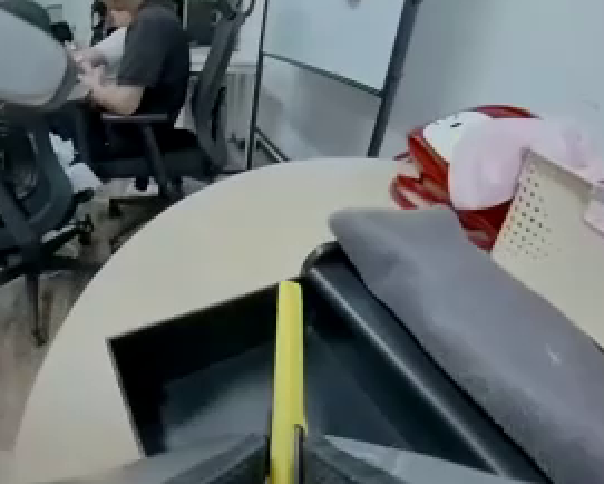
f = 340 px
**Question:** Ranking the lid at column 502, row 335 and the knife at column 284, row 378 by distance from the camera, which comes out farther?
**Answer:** That would be the lid.

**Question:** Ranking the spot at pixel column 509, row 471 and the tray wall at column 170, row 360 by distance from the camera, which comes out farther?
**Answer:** That would be the tray wall at column 170, row 360.

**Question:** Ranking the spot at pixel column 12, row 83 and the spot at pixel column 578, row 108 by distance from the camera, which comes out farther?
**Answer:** That would be the spot at pixel column 578, row 108.

